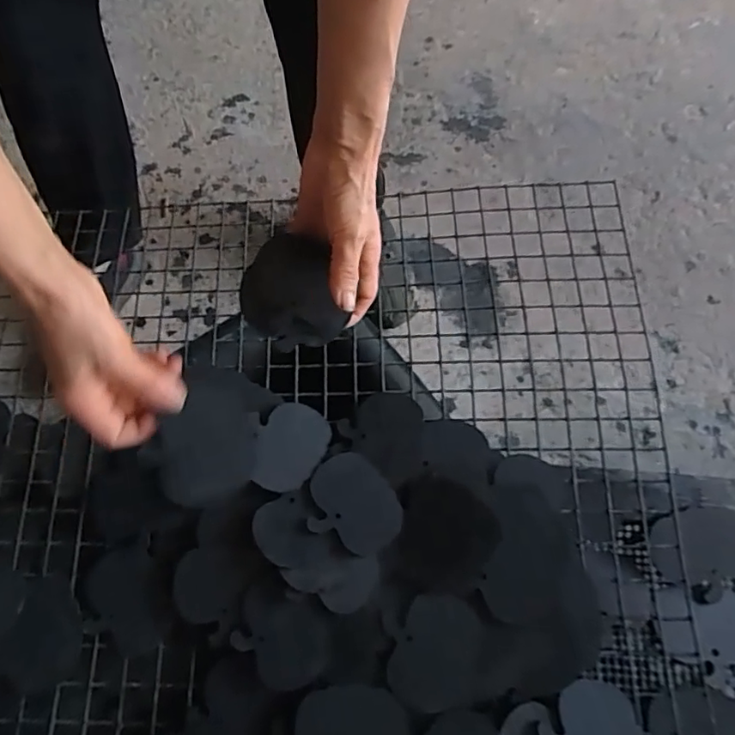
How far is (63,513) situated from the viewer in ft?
1.497

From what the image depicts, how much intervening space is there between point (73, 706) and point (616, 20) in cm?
127.9

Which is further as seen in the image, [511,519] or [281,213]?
[281,213]

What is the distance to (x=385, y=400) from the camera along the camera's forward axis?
48.7cm

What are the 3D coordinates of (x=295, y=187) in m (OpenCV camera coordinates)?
(-0.119, -0.293, 0.904)

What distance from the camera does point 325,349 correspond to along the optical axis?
0.502 meters

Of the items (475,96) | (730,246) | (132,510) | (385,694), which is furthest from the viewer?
(475,96)

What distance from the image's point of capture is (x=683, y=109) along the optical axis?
3.144 feet

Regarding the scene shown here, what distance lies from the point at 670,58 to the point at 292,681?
1.110m

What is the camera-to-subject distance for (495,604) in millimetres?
427

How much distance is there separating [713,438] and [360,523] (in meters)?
0.533

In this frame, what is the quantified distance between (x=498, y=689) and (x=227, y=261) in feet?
2.189

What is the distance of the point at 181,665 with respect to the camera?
425 millimetres

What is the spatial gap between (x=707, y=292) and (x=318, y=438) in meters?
0.641

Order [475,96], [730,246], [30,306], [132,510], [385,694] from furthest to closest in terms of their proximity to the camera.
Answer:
[475,96]
[730,246]
[132,510]
[385,694]
[30,306]

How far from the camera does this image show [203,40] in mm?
1009

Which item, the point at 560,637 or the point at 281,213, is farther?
the point at 281,213

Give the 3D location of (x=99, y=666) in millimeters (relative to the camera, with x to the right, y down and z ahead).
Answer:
(-207, 230, 423)

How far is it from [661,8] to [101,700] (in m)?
1.325

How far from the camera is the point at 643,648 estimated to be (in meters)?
0.448

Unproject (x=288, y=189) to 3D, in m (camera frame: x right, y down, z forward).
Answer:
(-0.131, -0.290, 0.903)

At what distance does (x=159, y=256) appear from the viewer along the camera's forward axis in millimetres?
841
